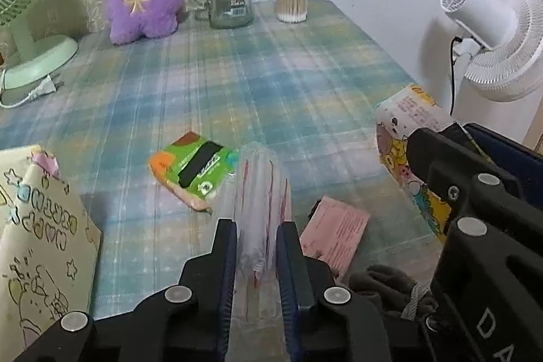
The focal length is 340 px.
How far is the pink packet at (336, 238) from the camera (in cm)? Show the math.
Real size ≈ 3.8 cm
Opposite edges: (307, 224), (356, 248)
Size in pixels = √((356 − 307)² + (248 − 224)²) = 55 px
Depth = focal length × real size / size in pixels = 340 × 3.8 / 55 = 23.5 cm
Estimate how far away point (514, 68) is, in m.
0.49
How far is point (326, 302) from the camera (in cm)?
7.4
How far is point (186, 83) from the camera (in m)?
0.41
